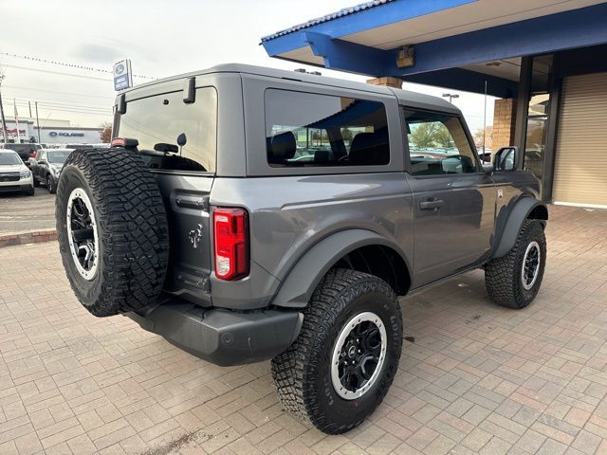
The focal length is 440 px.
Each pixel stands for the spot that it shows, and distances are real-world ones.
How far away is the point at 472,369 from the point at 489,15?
664cm

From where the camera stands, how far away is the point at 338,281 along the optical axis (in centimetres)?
251

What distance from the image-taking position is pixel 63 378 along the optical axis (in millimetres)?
3195

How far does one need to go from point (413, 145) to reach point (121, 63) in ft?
21.4

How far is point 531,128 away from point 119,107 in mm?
11249

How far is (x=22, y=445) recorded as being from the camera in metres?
2.49

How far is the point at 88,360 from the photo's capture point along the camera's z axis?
3.46 m

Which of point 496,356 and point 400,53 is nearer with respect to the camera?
point 496,356

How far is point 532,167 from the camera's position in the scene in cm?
1188

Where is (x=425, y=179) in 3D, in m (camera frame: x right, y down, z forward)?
(0.90, -0.35, 3.23)

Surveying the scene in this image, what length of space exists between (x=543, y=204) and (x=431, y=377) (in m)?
2.52

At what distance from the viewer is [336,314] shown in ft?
7.80

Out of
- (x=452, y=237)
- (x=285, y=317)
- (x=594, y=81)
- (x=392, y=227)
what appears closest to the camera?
(x=285, y=317)

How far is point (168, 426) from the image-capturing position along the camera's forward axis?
266 centimetres

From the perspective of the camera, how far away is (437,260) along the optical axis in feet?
11.2

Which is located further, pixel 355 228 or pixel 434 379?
pixel 434 379

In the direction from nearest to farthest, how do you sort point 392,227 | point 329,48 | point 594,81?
point 392,227
point 329,48
point 594,81

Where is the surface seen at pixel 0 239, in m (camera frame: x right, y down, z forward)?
(-4.85, 0.19, 7.01)

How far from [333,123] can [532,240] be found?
9.44 ft

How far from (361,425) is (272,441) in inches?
21.8

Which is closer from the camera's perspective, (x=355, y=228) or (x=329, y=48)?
(x=355, y=228)

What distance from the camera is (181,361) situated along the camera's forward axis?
344 cm

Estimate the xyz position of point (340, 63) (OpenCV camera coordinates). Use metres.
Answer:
(0.78, -3.41, 9.07)
